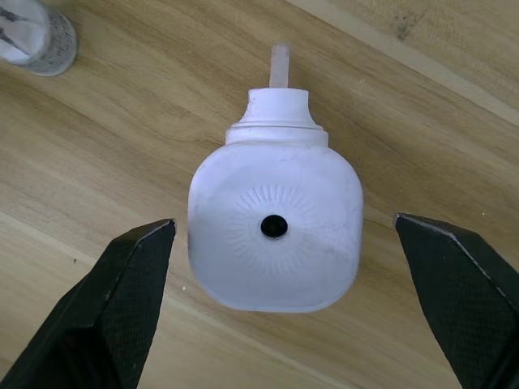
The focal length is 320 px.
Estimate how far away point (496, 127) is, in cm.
12.6
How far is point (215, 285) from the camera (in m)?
0.09
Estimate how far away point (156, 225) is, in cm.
9.4
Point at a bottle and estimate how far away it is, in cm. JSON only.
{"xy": [274, 216], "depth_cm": 9.1}
